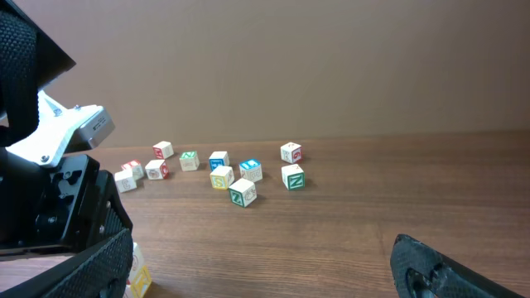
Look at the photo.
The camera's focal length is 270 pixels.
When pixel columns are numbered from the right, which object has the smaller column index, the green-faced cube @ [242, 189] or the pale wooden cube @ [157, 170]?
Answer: the green-faced cube
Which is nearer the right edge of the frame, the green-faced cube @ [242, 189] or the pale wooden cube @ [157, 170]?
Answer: the green-faced cube
